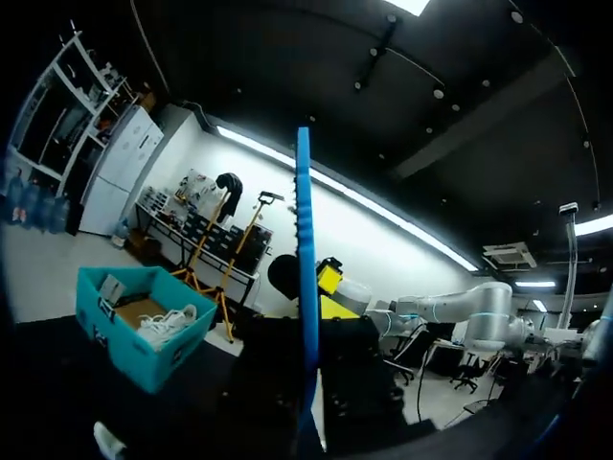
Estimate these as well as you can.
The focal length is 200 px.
- From this vantage point, how far off is the point at 462,104?
- 1.3 m
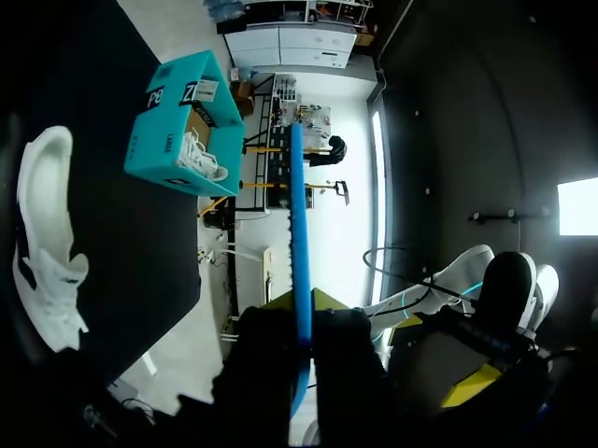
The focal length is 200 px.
- From this vantage point, how far off is the point at 434,77?
- 2.2 m
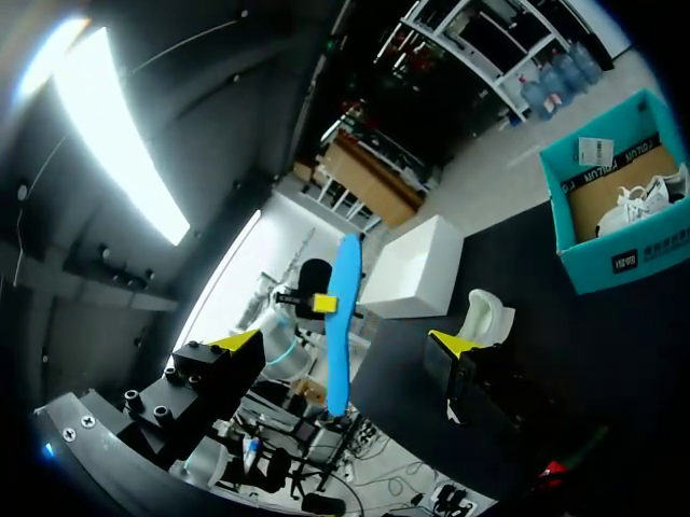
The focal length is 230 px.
- From this vantage point, how far off is the point at 512,289?
- 0.4 m
